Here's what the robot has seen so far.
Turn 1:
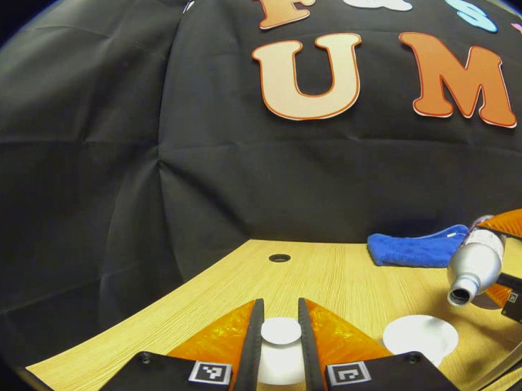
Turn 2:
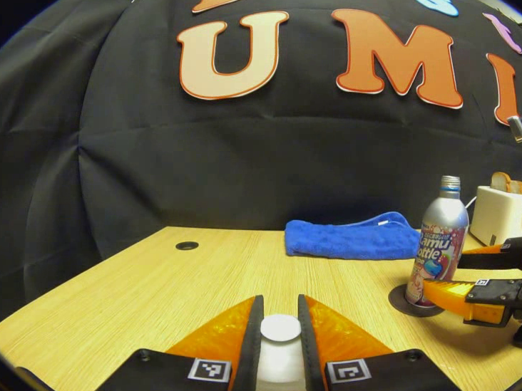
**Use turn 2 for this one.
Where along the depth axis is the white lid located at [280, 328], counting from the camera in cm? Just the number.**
10.3

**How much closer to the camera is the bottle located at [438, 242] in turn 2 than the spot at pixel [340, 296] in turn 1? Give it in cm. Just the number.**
14.6

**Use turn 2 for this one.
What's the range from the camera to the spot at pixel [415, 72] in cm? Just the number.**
39.7

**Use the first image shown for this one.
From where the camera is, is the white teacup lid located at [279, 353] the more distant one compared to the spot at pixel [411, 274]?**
no

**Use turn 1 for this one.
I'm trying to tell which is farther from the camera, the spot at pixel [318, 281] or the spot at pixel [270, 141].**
spot at pixel [270, 141]

